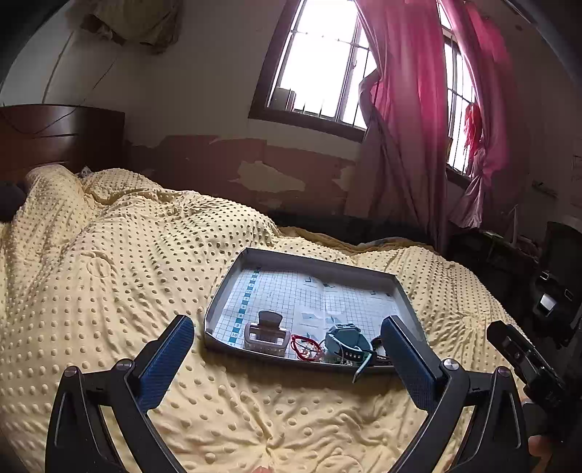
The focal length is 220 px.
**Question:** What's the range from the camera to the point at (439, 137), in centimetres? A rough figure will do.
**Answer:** Approx. 88cm

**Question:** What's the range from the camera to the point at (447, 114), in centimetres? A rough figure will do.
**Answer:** Approx. 82cm

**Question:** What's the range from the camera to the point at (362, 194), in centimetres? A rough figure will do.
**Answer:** Approx. 112cm

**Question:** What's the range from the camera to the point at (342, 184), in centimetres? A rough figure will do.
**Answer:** Approx. 117cm

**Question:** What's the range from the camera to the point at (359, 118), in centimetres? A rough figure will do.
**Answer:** Approx. 108cm

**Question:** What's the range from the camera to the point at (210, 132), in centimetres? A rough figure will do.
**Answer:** Approx. 109cm

